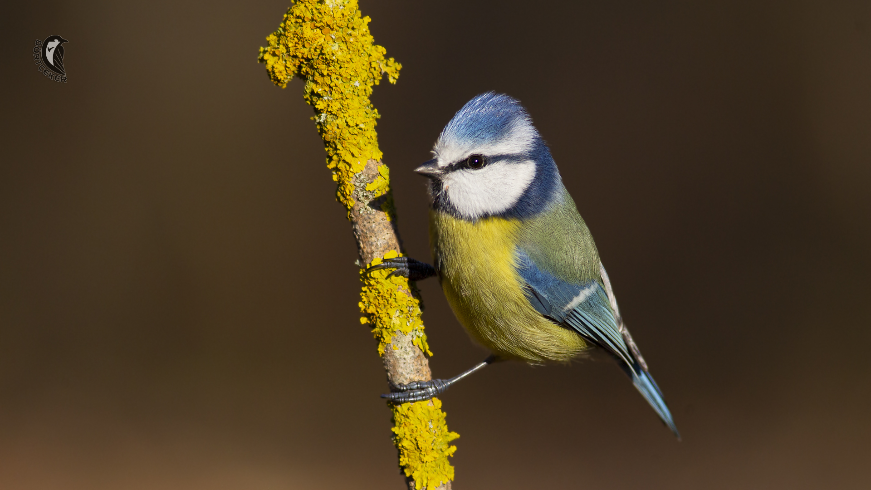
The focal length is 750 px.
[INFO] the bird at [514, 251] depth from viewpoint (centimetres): 20.1
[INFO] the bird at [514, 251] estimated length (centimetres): 10.5
